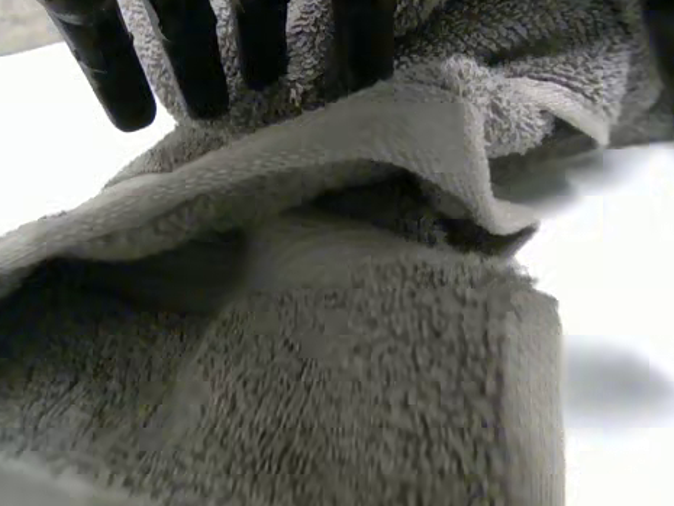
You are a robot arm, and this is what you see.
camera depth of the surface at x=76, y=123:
0.428 metres
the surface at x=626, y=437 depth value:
0.214 metres
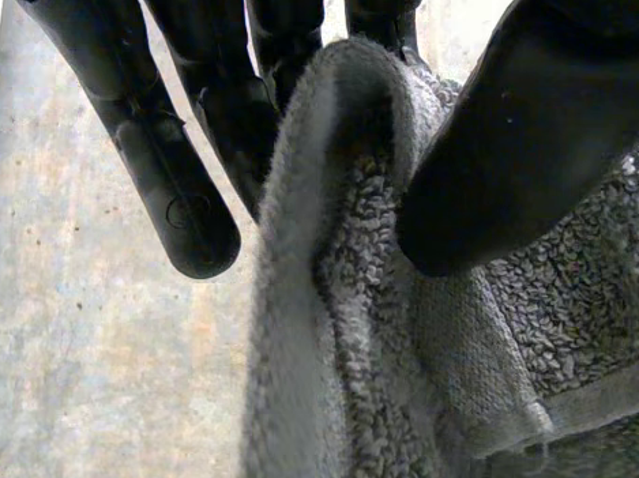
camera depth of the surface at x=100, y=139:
0.681 metres
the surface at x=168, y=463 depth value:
0.618 metres
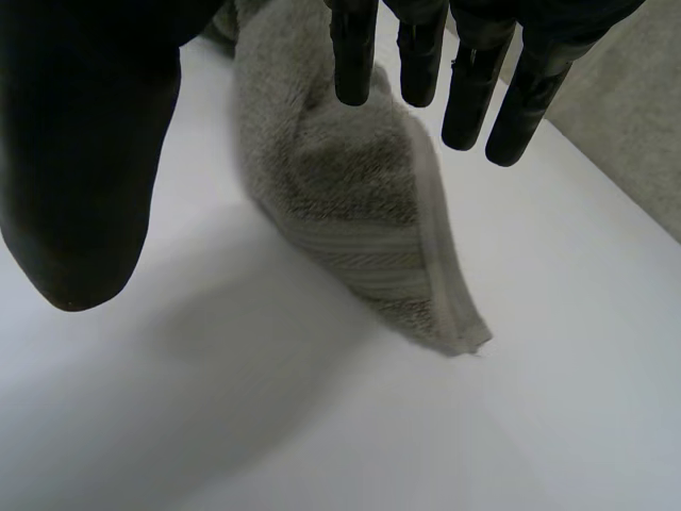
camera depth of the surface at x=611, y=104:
0.585 metres
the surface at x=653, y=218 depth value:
0.577 metres
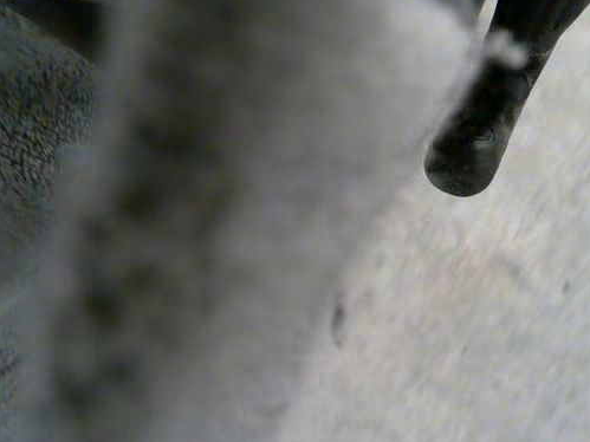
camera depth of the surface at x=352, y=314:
0.652 metres
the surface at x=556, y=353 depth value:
0.569 metres
